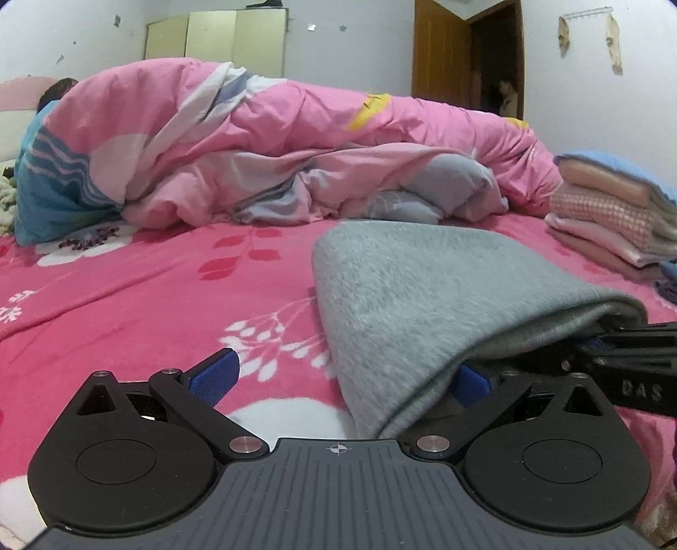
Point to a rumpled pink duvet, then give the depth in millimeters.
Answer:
[275,143], 518 millimeters

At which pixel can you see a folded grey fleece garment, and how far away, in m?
(405, 288), 0.196 m

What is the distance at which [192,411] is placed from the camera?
0.07 metres

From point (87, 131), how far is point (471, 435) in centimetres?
57.0

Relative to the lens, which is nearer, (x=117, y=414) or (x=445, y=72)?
(x=117, y=414)

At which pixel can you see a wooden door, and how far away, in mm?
(444, 55), 2061 mm

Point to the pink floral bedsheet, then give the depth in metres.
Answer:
(148,305), 0.271 metres

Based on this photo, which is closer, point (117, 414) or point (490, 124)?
point (117, 414)

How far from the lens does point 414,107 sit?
66.8cm

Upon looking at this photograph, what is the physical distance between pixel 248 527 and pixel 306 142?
58.9 cm

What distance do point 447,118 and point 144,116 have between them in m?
0.68

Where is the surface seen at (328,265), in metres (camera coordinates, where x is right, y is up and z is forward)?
(-0.009, 0.011, 0.257)

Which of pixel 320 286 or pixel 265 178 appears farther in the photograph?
pixel 265 178

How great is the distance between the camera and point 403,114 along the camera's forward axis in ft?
2.08

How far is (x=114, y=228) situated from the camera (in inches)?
19.16

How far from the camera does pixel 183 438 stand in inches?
2.28

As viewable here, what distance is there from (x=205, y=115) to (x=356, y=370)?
0.48 metres

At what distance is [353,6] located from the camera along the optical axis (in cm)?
198.3

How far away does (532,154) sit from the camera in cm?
74.0

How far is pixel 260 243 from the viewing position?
0.47 meters

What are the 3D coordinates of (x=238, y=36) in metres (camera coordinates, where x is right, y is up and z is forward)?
(-0.718, 1.710, 1.666)
